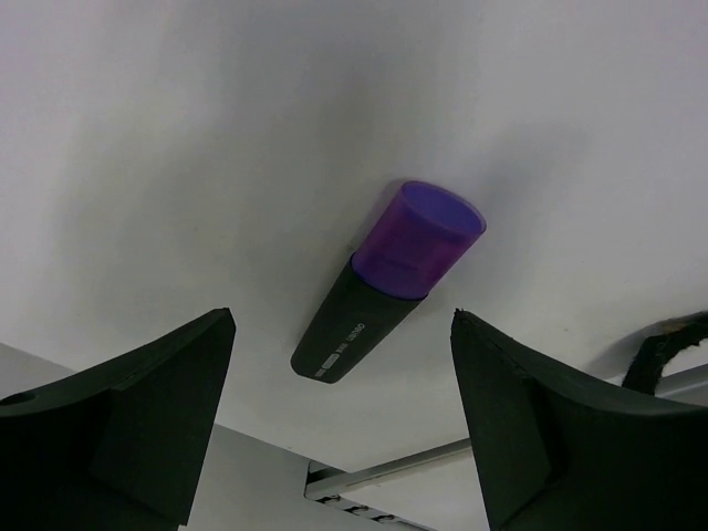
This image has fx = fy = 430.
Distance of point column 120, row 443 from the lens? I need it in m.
Roughly 0.080 m from the viewpoint.
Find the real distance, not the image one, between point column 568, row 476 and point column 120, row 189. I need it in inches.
Estimated: 5.3 in.
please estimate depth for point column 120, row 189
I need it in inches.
The depth is 5.1 in.
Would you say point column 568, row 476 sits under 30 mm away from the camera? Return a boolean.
false
